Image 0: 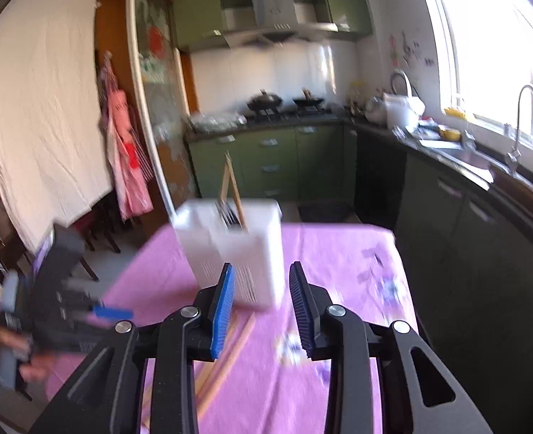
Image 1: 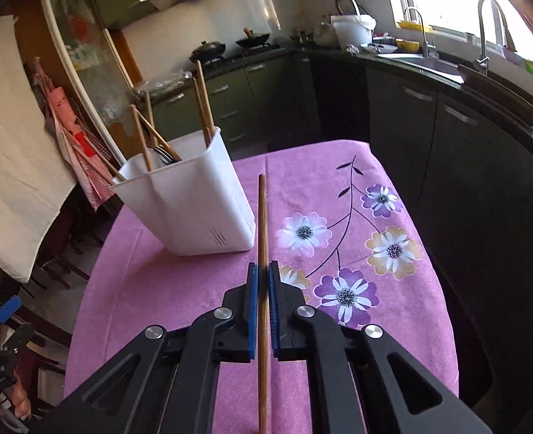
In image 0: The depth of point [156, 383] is 45mm.
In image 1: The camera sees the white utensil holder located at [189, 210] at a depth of 240mm.
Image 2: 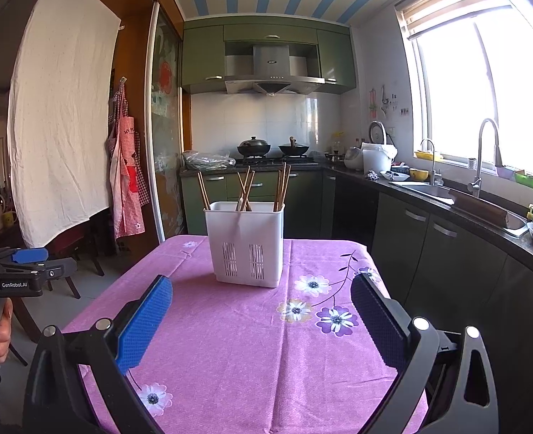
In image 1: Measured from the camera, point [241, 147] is 1873mm away.
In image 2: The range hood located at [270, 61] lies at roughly 1810mm from the camera.
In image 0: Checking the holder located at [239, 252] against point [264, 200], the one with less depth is the holder located at [239, 252].
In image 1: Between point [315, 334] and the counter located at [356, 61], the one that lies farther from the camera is the counter located at [356, 61].
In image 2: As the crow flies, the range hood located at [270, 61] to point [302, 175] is 1207mm.
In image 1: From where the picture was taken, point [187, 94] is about 1413mm away.
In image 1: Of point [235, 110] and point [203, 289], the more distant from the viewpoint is point [235, 110].
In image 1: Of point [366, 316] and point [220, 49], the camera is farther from point [220, 49].
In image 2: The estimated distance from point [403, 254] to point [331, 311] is 784mm.
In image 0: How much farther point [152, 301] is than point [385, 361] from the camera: 295mm.
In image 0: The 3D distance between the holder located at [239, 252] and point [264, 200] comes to 1741mm.
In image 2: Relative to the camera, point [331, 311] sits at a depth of 351mm.
